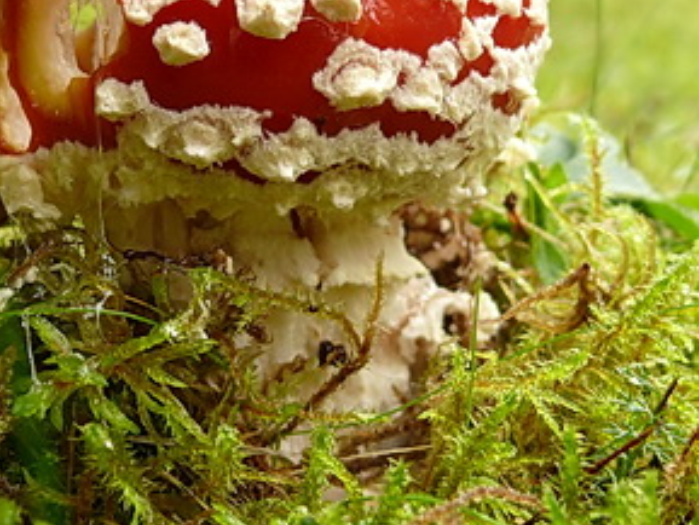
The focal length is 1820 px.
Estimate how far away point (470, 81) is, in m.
0.201
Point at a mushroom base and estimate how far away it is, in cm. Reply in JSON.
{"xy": [318, 298], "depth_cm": 21.2}
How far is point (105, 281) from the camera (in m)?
0.198
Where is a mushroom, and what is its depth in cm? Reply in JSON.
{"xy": [264, 20], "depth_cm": 18.8}
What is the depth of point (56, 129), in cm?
19.8
